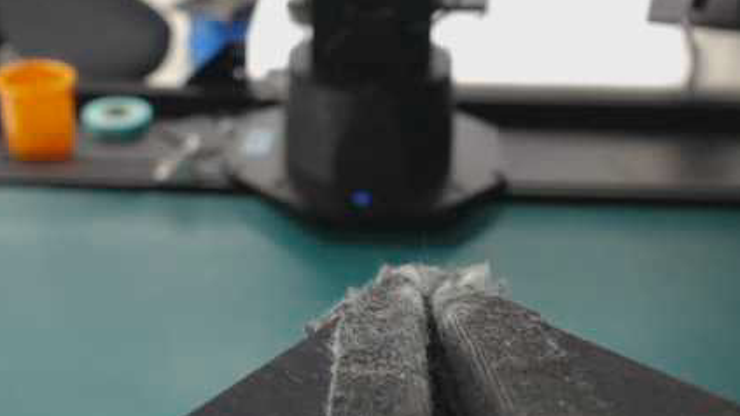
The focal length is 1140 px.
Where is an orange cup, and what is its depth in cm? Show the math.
Position in the image: (35, 88)
Edge pixels: (0, 110), (74, 110)
Size in pixels = 74 − 0 = 74 px
Real size ≈ 5.2 cm
Depth = focal length × real size ÷ size in pixels = 1140 × 5.2 ÷ 74 = 80.1 cm
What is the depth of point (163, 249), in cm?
75.8
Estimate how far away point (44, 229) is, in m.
0.772
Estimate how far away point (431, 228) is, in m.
0.799
